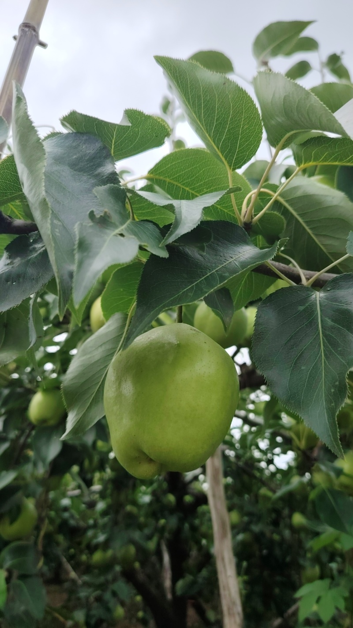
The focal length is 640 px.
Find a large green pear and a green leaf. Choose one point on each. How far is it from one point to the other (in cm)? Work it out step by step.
Large green pear: pixel (169, 400), depth ≈ 33.0 cm
Green leaf: pixel (59, 186), depth ≈ 28.0 cm
Offset across the image ≈ 11.2 cm
Depth offset = 33.0 - 28.0 = 5.0 cm
Total distance = sqrt(offset across the image^2 + depth offset^2) = sqrt(11.2^2 + 5.0^2) = 12.3 cm
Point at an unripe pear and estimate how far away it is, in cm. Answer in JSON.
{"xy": [217, 327], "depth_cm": 58.4}
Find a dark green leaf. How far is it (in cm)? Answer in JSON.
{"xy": [193, 273], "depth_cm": 31.1}
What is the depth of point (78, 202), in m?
0.280
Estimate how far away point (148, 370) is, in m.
0.336
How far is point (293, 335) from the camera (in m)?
0.349
